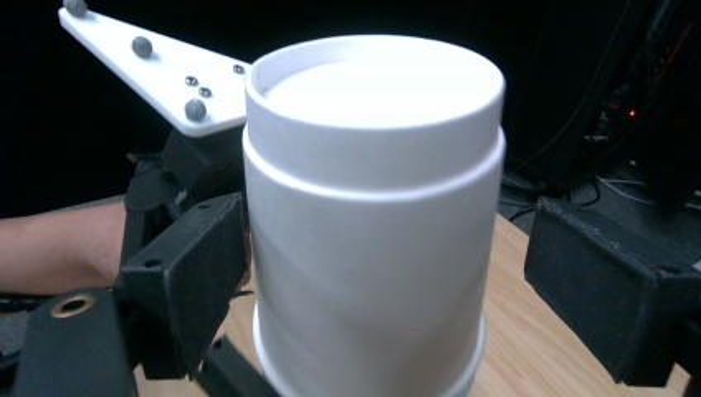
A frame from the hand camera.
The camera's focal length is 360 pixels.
Distance of the top cup at <372, 215> from the lens (inches)? Answer: Roughly 2.9 inches
Tell me if point <273, 291> is nearer to the camera than 9.2 inches. (Y/N) Answer: Y
I'm trying to figure out if point <582, 197> or point <640, 379> is closer to the camera. Which? Answer: Point <640, 379>
